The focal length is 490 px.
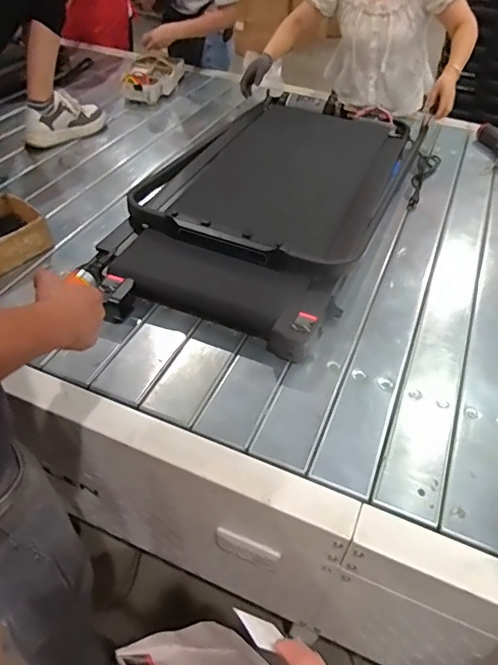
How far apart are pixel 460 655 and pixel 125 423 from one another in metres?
0.679

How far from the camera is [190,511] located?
2.997 feet

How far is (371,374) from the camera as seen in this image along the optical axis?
0.913 metres

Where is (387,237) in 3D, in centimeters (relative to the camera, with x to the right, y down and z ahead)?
(36.0, -24.5, 125.0)

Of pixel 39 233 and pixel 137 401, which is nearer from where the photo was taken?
pixel 137 401

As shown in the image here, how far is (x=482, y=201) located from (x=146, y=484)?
1218mm

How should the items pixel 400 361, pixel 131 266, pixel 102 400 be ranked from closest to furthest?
pixel 102 400 → pixel 400 361 → pixel 131 266

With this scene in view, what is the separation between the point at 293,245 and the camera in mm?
1003

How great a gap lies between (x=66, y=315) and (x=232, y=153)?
956mm

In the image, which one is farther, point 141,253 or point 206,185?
point 206,185

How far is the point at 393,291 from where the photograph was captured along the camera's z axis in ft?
3.585

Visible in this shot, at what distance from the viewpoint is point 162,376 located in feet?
2.923

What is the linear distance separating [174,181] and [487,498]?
3.259ft

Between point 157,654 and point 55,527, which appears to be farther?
point 55,527

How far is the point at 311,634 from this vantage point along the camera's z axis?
1.027 metres

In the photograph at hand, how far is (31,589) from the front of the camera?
2.419 feet

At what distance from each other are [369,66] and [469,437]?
1505 millimetres

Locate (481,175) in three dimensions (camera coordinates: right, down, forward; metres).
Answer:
(0.751, -0.507, 1.545)

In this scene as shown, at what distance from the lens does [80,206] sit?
1.337m

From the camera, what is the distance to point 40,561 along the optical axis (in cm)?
72.5

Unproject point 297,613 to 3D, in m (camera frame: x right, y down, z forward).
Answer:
(0.102, 0.590, 1.027)

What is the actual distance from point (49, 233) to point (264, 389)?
0.619 meters

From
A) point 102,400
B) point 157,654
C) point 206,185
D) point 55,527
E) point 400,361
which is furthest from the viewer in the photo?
point 206,185
